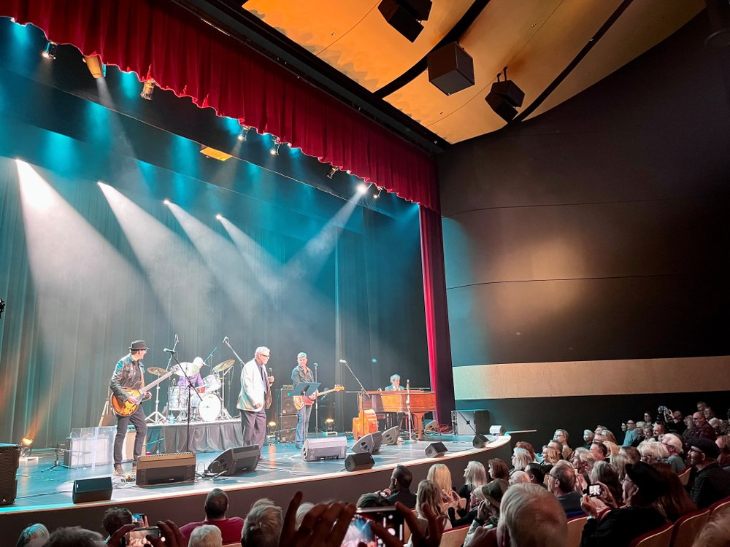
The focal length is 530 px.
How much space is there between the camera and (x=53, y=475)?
6.09m

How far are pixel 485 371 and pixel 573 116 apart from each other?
16.7 ft

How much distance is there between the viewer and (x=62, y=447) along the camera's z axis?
736 cm

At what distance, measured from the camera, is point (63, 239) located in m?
9.77

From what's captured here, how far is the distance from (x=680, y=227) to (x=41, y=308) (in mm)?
11400

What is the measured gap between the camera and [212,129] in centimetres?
748

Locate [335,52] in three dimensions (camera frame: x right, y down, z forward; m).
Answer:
(-0.40, -2.99, 7.14)

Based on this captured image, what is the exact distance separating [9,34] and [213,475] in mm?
5188

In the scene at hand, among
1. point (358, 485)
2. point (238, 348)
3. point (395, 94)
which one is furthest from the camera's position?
point (238, 348)

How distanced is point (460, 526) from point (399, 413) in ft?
24.8

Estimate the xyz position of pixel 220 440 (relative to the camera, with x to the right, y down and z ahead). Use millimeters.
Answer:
(-2401, 2764, 8750)

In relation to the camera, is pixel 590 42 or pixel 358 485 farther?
pixel 590 42

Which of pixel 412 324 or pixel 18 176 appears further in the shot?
pixel 412 324

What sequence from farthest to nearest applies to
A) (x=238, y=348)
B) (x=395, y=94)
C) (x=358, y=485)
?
(x=238, y=348) > (x=395, y=94) > (x=358, y=485)

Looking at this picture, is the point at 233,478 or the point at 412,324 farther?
the point at 412,324

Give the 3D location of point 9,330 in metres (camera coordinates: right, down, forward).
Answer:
(-5.99, 0.97, 8.91)

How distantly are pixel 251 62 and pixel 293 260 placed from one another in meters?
7.14

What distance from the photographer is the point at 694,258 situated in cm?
927

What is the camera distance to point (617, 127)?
9.84 m

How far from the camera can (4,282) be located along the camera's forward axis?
29.1ft

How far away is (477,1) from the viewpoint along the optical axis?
6711 millimetres

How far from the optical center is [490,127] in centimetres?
1000

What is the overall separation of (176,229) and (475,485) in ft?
31.0
